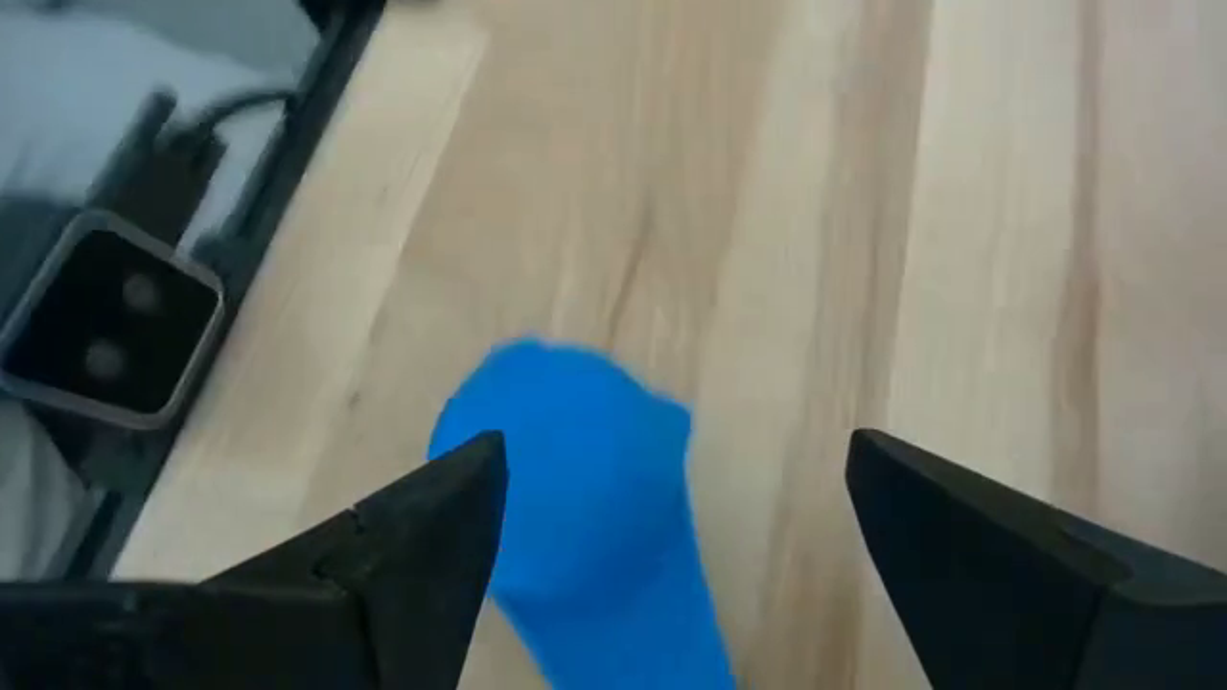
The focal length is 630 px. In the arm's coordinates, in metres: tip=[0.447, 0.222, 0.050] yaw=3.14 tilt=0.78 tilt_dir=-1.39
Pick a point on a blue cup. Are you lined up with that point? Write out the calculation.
Blue cup: at (574, 508)
Going straight down, the gripper lands at: (689, 491)
Error right in the image ≈ -0.024 m
Error up in the image ≈ -0.005 m
Image right, in the arm's axes = (cos(yaw), sin(yaw)) = (cos(3.14), sin(3.14)) = (-1.000, 0.002)
Image up, in the arm's axes = (-sin(yaw), cos(yaw)) = (-0.002, -1.000)
Move = error right × image right + error up × image up = -0.024 × (-1.000, 0.002) + (-0.005) × (-0.002, -1.000) = (0.024, 0.005) m
Goal = tip + move = (0.447, 0.222) + (0.024, 0.005) = (0.471, 0.227) m
Distance to move = √(0.024² + 0.005²) = 0.025 m
Lined up (within 0.02 m)? 0.025 ≥ 0.02, so no
